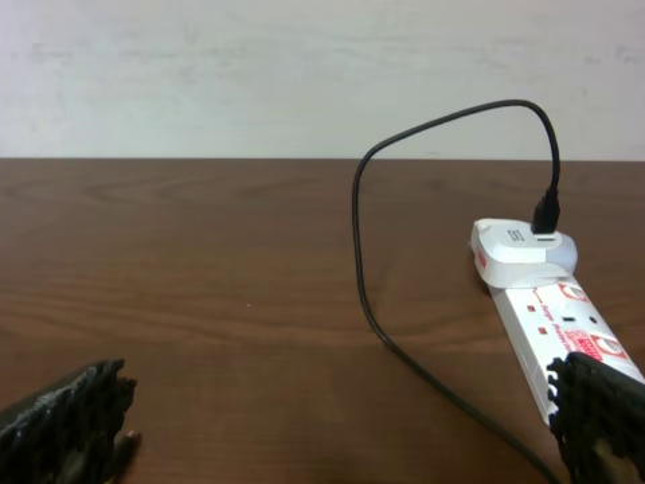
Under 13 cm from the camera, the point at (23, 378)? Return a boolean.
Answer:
False
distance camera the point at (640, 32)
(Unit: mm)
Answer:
496 mm.
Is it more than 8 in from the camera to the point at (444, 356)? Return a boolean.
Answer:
True
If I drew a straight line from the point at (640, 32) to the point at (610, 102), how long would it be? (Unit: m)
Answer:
0.081 m.
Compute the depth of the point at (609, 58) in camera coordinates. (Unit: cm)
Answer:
51.3 cm.
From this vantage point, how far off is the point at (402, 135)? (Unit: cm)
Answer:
57.7 cm.
